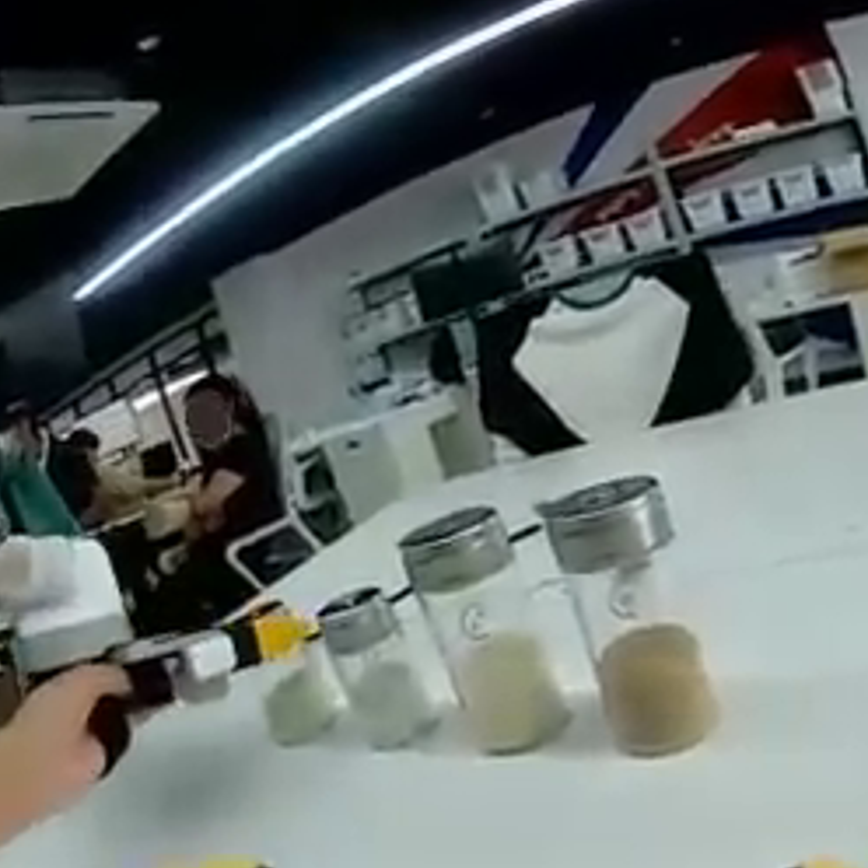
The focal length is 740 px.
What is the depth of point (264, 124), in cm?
371.9
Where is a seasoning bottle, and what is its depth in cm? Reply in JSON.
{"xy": [460, 565], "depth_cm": 35.1}
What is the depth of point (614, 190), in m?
4.747
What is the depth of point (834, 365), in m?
3.910
